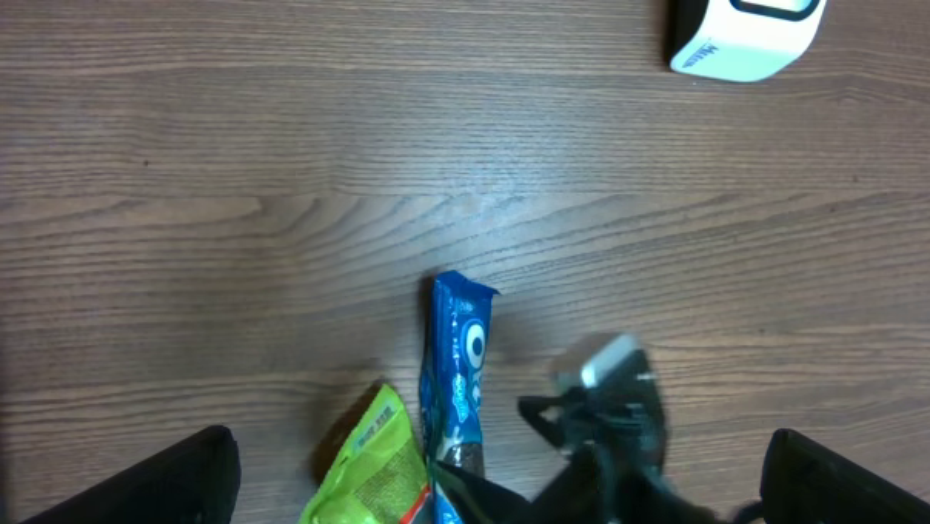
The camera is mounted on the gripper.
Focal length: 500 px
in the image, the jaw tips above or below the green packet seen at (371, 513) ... above
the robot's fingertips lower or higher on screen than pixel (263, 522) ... higher
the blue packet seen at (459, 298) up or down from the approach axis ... down
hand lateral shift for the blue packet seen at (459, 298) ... left by 23 mm
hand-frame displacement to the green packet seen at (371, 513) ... left by 75 mm, down by 190 mm, forward by 138 mm
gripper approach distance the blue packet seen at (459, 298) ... 219 mm
